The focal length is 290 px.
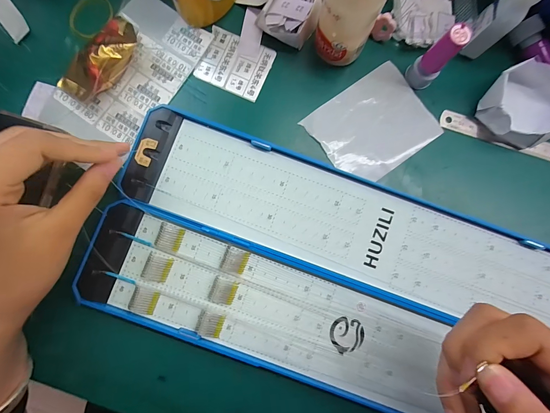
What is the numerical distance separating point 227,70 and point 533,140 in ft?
0.892

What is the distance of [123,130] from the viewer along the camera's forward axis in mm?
254

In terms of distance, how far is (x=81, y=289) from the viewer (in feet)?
0.752

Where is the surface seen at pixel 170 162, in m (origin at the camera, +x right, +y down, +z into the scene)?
(-0.091, -0.038, 0.248)

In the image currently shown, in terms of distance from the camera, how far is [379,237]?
248 mm

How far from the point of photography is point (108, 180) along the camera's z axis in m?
0.207

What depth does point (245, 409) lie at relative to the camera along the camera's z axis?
0.785ft

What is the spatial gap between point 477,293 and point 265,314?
0.183 metres

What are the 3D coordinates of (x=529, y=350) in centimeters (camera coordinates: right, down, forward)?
(12.6, 7.1, 14.1)

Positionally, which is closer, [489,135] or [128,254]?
[128,254]

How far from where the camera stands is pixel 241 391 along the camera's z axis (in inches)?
9.43

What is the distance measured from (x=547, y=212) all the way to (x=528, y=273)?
2.40 inches

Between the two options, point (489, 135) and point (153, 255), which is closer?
point (153, 255)

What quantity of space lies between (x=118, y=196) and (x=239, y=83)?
0.144m

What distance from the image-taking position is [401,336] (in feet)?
0.791

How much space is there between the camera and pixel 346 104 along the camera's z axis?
259 millimetres

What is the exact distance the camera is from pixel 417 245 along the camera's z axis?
247 millimetres

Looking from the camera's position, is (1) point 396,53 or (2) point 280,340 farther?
(1) point 396,53

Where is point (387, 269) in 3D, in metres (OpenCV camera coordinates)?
(0.097, 0.054, 0.245)

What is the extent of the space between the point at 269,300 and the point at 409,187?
0.159 m
